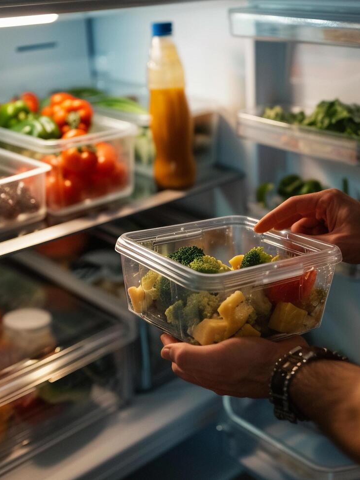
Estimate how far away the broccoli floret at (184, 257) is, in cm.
89.2
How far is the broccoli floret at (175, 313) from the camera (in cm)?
84.2
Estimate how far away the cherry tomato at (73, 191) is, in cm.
128.3
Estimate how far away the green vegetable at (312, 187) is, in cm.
138.6
